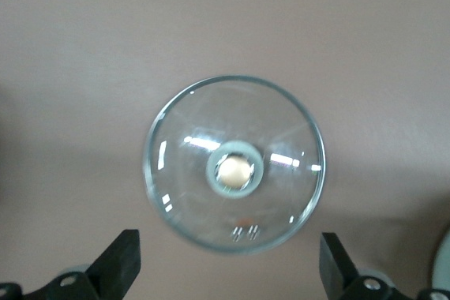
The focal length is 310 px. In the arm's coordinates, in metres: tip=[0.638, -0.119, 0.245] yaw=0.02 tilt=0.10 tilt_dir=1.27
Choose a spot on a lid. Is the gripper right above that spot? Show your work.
Lid: pixel (180, 178)
Spot straight below the gripper: (236, 185)
Error right in the image ≈ -0.074 m
Error up in the image ≈ 0.007 m
Image right, in the arm's axes = (cos(yaw), sin(yaw)) = (cos(0.02), sin(0.02)) = (1.000, 0.020)
Image up, in the arm's axes = (-sin(yaw), cos(yaw)) = (-0.020, 1.000)
Move = error right · image right + error up · image up = -0.074 · (1.000, 0.020) + 0.007 · (-0.020, 1.000) = (-0.074, 0.006) m
Goal = tip + move = (0.638, -0.119) + (-0.074, 0.006) = (0.564, -0.113) m
Length of the move = √((-0.074)² + 0.006²) = 0.074 m
Lined up (within 0.02 m)? 0.074 ≥ 0.02, so no
